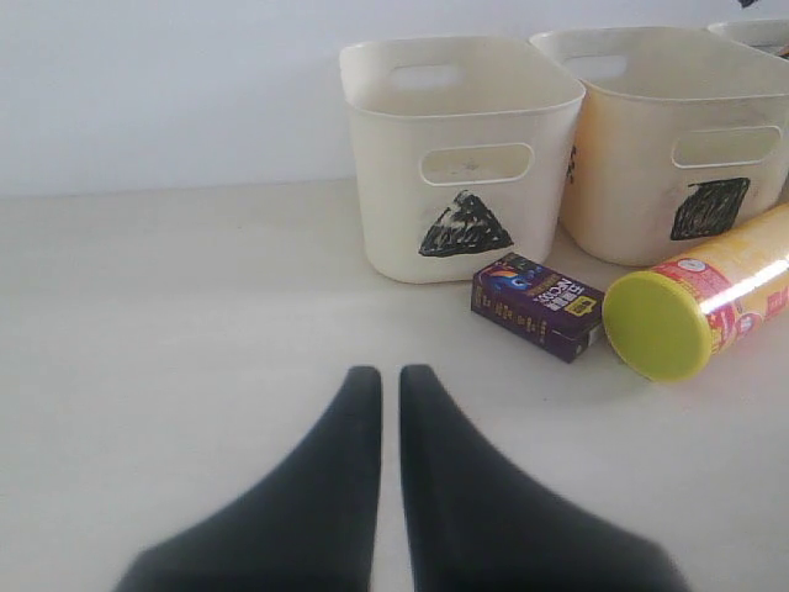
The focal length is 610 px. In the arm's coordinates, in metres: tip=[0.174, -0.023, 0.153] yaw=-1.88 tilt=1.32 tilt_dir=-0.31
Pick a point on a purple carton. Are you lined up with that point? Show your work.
Purple carton: at (539, 304)
Spot straight below the gripper: below the picture
Error right in the picture ≈ 0.095 m
Error up in the picture ≈ 0.237 m
Picture right, in the arm's axes = (cos(yaw), sin(yaw)) = (cos(-1.88), sin(-1.88)) = (-0.304, -0.953)
Picture up, in the arm's axes = (-sin(yaw), cos(yaw)) = (0.953, -0.304)
Move = error right × picture right + error up × picture up = 0.095 × (-0.304, -0.953) + 0.237 × (0.953, -0.304) = (0.197, -0.163) m
Goal = tip + move = (0.174, -0.023) + (0.197, -0.163) = (0.371, -0.186) m
Distance to move = √(0.197² + (-0.163)²) = 0.256 m
Lined up (within 0.02 m)? 0.256 ≥ 0.02, so no
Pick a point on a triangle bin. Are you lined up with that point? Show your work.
Triangle bin: at (462, 160)
Spot straight below the gripper: below the picture
Error right in the picture ≈ 0.053 m
Error up in the picture ≈ 0.352 m
Picture right, in the arm's axes = (cos(yaw), sin(yaw)) = (cos(-1.88), sin(-1.88)) = (-0.304, -0.953)
Picture up, in the arm's axes = (-sin(yaw), cos(yaw)) = (0.953, -0.304)
Move = error right × picture right + error up × picture up = 0.053 × (-0.304, -0.953) + 0.352 × (0.953, -0.304) = (0.319, -0.158) m
Goal = tip + move = (0.174, -0.023) + (0.319, -0.158) = (0.493, -0.181) m
Distance to move = √(0.319² + (-0.158)²) = 0.356 m
Lined up (within 0.02 m)? 0.356 ≥ 0.02, so no
